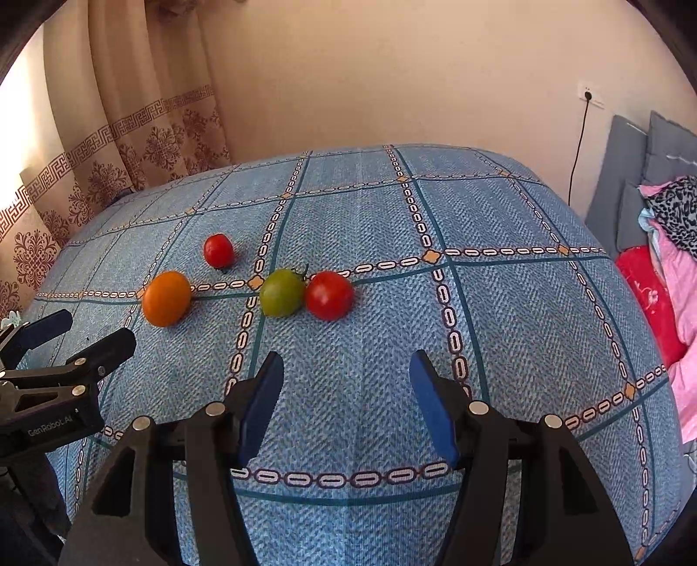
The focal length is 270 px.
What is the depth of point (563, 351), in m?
0.117
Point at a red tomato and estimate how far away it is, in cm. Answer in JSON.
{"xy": [330, 293], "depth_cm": 14.9}
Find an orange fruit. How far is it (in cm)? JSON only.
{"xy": [168, 293], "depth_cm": 15.7}
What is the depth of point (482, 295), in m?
0.151
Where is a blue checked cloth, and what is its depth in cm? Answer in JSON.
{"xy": [465, 262], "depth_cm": 16.9}
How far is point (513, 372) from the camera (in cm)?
11.6
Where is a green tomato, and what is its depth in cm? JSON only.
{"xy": [282, 295], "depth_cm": 15.4}
